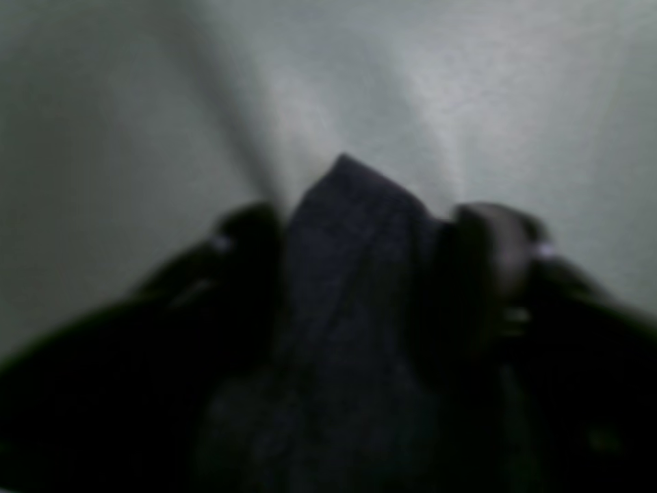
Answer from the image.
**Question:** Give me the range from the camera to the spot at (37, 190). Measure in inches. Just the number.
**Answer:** 5

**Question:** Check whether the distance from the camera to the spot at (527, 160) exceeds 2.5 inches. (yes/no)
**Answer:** yes

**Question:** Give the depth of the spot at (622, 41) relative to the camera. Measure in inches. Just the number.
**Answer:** 5

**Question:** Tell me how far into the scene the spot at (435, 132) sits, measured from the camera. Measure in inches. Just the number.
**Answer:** 5

